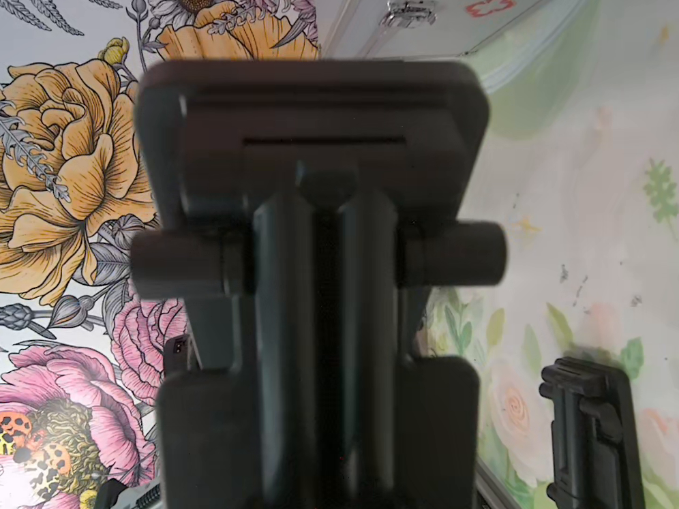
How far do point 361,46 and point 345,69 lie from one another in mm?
362

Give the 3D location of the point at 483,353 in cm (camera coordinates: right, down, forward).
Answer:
(16.0, 10.3, 51.8)

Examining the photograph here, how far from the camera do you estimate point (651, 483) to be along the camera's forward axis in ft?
1.011

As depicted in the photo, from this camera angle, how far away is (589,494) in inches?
13.10

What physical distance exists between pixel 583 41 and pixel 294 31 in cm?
48.3

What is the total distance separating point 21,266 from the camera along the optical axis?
69.9cm

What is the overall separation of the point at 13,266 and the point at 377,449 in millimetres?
806

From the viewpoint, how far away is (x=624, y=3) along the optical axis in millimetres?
287

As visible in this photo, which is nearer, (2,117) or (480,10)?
(480,10)

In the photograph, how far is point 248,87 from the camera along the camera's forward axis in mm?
78

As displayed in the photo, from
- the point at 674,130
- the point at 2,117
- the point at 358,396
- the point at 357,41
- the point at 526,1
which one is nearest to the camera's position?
the point at 358,396

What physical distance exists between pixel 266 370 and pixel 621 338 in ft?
1.052

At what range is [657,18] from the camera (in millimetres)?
268

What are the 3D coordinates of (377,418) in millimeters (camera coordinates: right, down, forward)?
(6, 25, 76)

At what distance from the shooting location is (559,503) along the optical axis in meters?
0.357

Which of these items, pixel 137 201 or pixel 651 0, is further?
pixel 137 201

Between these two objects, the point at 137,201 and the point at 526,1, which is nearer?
the point at 526,1

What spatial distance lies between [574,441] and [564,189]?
0.175 meters

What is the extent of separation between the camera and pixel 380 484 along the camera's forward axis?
0.078m

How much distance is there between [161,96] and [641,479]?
37.2 cm

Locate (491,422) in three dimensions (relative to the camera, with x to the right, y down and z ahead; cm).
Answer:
(16.8, 17.4, 51.6)

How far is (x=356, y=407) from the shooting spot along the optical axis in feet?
0.247

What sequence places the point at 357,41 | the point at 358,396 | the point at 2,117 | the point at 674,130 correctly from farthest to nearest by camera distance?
the point at 2,117 → the point at 357,41 → the point at 674,130 → the point at 358,396
